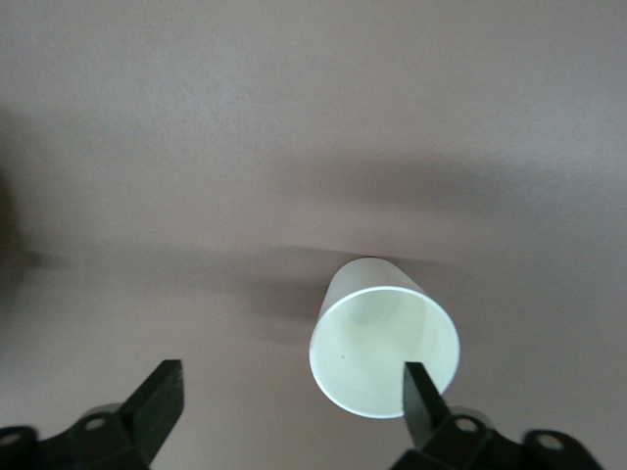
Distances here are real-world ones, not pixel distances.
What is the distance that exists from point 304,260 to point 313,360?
3.44 inches

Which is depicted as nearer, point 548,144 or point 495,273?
point 548,144

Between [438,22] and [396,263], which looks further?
[396,263]

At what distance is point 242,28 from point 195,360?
0.780 feet

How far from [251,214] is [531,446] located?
0.207 meters

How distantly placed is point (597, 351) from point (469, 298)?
0.358 ft

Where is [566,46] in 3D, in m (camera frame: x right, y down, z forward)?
(0.154, -0.119, 0.232)

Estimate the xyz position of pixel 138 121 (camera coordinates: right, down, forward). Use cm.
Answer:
(-11.8, -7.8, 24.9)

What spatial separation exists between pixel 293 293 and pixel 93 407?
195mm

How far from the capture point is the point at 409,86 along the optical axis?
9.45 inches

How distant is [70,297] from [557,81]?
0.369 m

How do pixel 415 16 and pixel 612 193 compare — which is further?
pixel 612 193

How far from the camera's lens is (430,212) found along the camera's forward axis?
0.260m

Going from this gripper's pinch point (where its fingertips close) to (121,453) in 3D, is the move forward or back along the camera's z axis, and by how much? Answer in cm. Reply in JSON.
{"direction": "back", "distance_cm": 7.5}

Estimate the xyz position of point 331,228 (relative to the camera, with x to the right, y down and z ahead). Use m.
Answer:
(0.010, -0.007, 0.265)

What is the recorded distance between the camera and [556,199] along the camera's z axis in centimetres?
25.6

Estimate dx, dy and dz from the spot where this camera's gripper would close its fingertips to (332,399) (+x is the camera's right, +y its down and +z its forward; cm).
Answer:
(1.9, 2.5, 4.2)

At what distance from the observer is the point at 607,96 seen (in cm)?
23.9

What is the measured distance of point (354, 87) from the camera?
241 millimetres

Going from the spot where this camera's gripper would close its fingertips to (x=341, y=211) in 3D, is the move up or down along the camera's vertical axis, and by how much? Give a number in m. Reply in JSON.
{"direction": "up", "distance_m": 0.082}

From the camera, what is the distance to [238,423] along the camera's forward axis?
0.308 m

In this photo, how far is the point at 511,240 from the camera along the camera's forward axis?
0.264m

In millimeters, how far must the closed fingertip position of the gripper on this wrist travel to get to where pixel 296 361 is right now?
132

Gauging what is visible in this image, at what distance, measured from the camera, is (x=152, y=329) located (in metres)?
0.288

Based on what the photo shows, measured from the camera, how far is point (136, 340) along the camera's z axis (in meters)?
0.291
